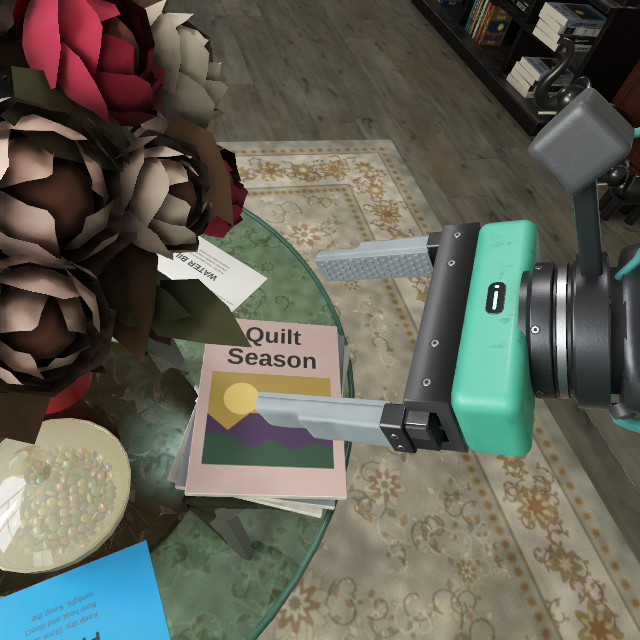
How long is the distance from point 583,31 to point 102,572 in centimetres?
261.9

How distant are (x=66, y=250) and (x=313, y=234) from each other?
135.2 cm

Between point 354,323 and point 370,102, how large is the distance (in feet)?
4.18

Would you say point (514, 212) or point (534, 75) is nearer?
point (514, 212)

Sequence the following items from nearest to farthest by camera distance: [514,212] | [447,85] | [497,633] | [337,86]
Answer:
1. [497,633]
2. [514,212]
3. [337,86]
4. [447,85]

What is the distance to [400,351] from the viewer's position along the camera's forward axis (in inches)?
55.26

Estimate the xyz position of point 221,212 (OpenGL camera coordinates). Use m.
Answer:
(-0.073, 0.080, -0.366)

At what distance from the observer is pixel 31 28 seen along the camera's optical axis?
267mm

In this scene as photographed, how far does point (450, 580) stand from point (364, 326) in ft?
2.22

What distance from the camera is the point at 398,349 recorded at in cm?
140.7

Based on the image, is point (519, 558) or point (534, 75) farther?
point (534, 75)

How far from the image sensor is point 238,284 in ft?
2.60

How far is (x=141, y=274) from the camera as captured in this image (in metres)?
0.34

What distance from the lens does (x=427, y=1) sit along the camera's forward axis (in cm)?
290.6

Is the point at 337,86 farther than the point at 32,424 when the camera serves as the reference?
Yes

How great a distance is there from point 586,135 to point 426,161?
197.7cm

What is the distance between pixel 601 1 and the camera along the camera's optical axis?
6.173 feet

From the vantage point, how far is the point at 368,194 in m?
1.81

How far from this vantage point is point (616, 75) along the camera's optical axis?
2.13 meters

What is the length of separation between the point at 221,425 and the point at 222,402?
0.03 metres

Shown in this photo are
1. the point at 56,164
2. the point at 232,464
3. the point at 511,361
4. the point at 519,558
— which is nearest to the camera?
the point at 511,361

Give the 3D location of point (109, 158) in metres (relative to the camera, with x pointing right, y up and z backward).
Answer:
(-0.126, 0.097, -0.296)

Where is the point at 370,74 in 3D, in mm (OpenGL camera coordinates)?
(244, 1187, -2389)
